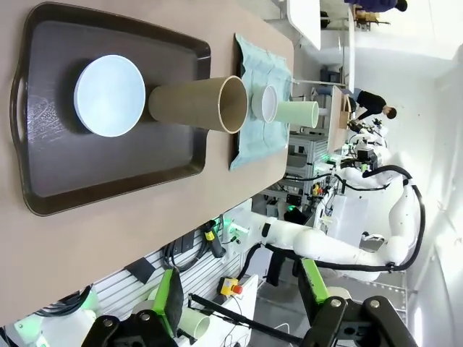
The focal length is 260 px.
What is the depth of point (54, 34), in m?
0.262
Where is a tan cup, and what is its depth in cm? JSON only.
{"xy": [213, 104], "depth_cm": 35.4}
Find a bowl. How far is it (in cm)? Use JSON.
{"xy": [110, 94], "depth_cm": 33.3}
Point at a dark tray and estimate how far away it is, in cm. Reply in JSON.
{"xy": [71, 166], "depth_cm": 33.8}
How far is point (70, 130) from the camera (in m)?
0.326
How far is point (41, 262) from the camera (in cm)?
31.1
